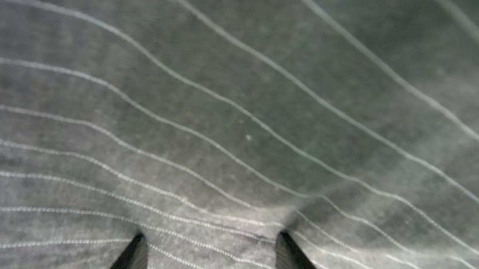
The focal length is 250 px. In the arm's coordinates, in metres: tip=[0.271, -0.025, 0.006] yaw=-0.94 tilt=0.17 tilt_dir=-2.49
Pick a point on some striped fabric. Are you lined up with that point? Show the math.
Striped fabric: at (207, 63)
Where the gripper would land: (209, 245)
Gap right in the image ≈ -0.001 m
Gap up in the image ≈ 0.071 m
Image right, in the arm's axes = (cos(yaw), sin(yaw)) = (cos(-0.94), sin(-0.94)) = (0.590, -0.808)
Image up, in the arm's axes = (-sin(yaw), cos(yaw)) = (0.808, 0.590)
Move = gap right × image right + gap up × image up = -0.001 × (0.590, -0.808) + 0.071 × (0.808, 0.590) = (0.057, 0.043) m
New position = tip + move = (0.271, -0.025) + (0.057, 0.043) = (0.328, 0.018) m
Distance to move = √(0.057² + 0.043²) = 0.071 m
Lined up (within 0.02 m)? 0.071 ≥ 0.02, so no
